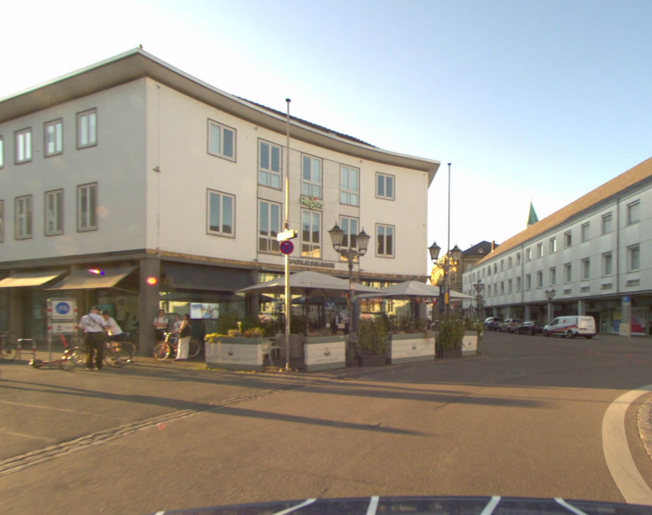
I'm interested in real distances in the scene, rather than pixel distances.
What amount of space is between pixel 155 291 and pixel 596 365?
16.3 metres

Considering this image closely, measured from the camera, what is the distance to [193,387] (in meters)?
8.43

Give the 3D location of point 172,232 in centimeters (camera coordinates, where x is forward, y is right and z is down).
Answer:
(1589, -601, -87)

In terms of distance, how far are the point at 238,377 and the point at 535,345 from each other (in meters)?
16.9

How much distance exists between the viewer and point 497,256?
189 feet

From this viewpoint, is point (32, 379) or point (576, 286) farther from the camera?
point (576, 286)

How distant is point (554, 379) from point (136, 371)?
12.1m

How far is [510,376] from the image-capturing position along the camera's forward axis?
341 inches

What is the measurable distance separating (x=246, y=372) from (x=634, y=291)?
30.4 m

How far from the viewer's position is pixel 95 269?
662 inches

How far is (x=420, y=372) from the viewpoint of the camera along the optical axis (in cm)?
1015

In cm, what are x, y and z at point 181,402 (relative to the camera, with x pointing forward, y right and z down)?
(724, -282, 291)

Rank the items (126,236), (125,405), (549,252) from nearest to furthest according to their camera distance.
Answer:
(125,405) → (126,236) → (549,252)

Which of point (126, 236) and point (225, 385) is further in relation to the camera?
point (126, 236)

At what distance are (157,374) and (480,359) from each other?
1090cm

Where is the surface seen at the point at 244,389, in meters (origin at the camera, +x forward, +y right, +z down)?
(8.43, -1.87, 3.15)

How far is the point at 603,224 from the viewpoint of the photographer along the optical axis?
2985 centimetres

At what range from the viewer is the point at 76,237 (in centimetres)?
1724

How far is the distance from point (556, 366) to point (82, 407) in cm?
1253

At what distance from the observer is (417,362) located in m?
11.5

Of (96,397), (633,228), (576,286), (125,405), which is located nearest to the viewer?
(125,405)

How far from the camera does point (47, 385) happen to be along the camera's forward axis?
30.6ft
